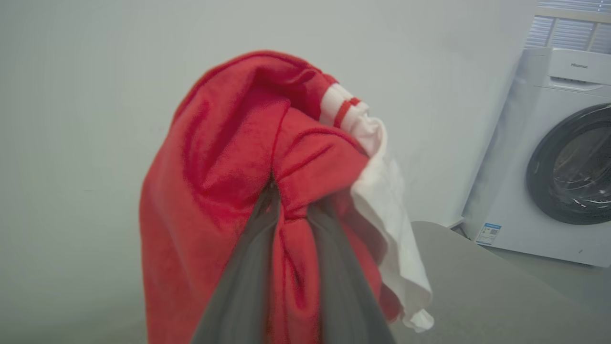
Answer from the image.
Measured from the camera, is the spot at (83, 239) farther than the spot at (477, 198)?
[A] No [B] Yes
A
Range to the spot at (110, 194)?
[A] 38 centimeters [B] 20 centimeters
A
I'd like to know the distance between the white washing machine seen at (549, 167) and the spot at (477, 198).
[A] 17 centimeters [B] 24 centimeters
B
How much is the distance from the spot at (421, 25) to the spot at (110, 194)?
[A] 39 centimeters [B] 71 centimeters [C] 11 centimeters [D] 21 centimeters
B
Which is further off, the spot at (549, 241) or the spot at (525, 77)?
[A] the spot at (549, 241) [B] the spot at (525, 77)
A
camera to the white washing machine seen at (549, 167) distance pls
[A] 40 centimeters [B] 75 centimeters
B
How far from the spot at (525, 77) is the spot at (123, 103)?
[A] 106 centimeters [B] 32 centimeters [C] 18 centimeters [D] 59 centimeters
A
